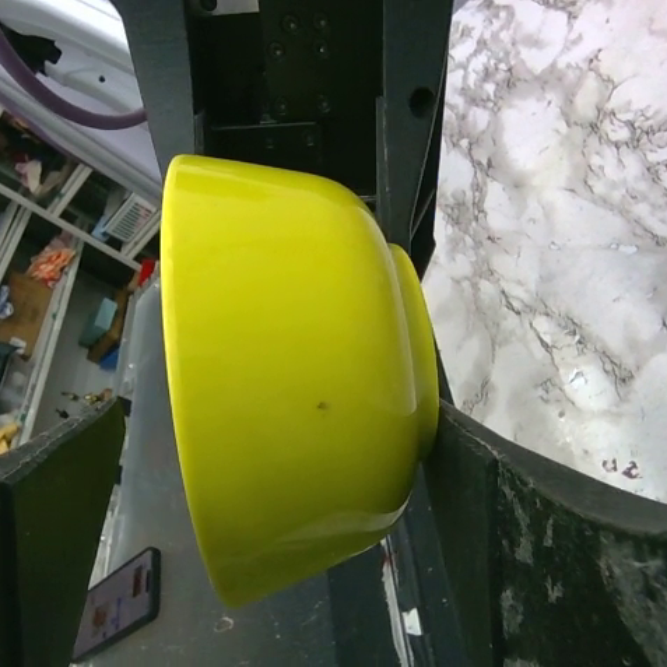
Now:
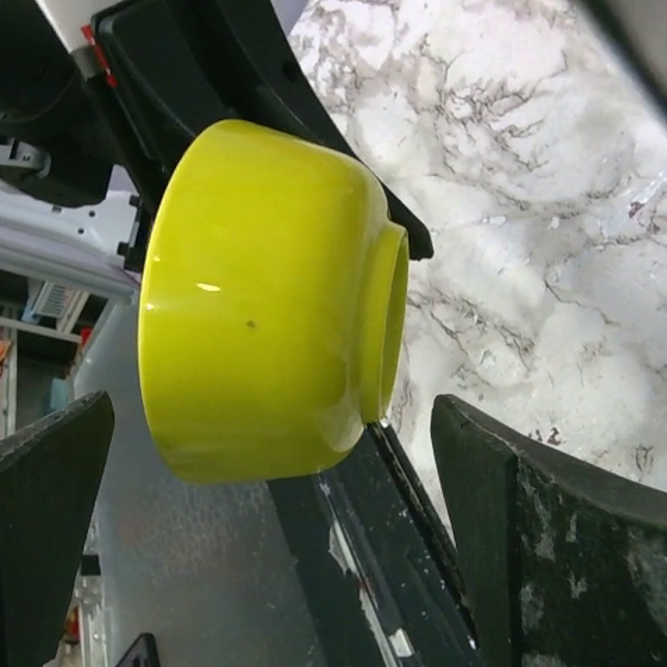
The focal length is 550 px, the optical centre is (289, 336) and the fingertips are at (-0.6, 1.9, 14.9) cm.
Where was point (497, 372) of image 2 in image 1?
[585, 394]
